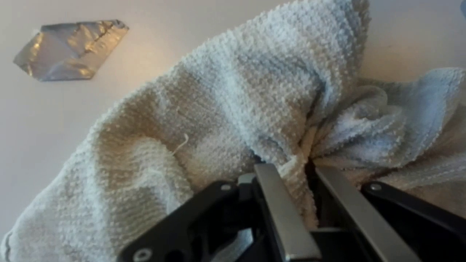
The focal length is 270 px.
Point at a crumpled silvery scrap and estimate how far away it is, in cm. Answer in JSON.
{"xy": [72, 51], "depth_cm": 17.6}
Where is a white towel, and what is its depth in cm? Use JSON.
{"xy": [218, 102], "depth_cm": 14.1}
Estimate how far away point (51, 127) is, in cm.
17.4
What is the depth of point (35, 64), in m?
0.175
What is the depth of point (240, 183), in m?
0.133
